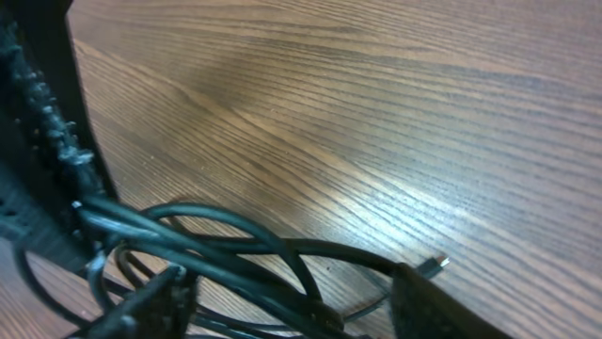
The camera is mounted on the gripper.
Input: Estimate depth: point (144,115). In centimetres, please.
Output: 34.1cm.
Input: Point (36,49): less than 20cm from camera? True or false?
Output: True.
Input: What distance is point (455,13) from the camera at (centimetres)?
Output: 26.7cm.
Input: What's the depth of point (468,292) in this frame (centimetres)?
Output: 20.9cm.
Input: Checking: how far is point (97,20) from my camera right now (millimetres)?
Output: 415mm.
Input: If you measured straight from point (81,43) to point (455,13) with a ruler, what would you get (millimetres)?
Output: 458mm.
